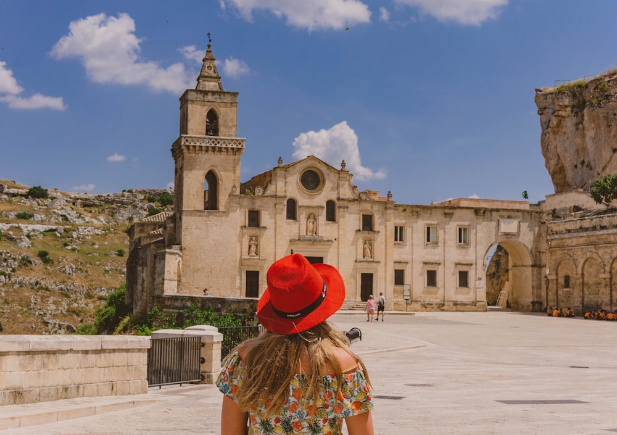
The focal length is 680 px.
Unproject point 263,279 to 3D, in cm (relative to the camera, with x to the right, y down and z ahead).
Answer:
(-286, 389, 4272)

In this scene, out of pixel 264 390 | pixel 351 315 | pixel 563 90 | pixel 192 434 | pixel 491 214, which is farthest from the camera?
pixel 563 90

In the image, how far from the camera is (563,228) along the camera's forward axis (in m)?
45.8

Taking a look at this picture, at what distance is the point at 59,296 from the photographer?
72.2 m

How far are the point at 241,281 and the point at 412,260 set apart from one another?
12.0 m

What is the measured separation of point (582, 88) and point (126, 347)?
5893 centimetres

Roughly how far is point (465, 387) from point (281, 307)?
1104cm

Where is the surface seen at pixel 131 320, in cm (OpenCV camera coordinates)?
(-1096, 637, 4184)

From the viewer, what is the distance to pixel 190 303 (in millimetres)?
32750

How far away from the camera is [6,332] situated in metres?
61.6

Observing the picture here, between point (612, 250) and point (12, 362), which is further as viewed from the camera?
point (612, 250)

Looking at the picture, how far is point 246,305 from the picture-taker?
29.2 meters

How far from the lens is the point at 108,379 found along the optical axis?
1219 centimetres

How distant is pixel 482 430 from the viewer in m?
9.07

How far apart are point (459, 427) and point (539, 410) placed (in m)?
2.13

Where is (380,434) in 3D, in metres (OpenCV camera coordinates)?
(0.96, 2.86, 8.93)

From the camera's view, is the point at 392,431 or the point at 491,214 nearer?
the point at 392,431

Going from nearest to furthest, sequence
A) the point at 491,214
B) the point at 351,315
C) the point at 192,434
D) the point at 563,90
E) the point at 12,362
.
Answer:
the point at 192,434
the point at 12,362
the point at 351,315
the point at 491,214
the point at 563,90

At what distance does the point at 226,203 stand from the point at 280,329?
40.2 meters

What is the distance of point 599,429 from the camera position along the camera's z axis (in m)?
9.16

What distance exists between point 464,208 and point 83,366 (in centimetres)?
3873

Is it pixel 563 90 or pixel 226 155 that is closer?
pixel 226 155

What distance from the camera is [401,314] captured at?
4038 cm
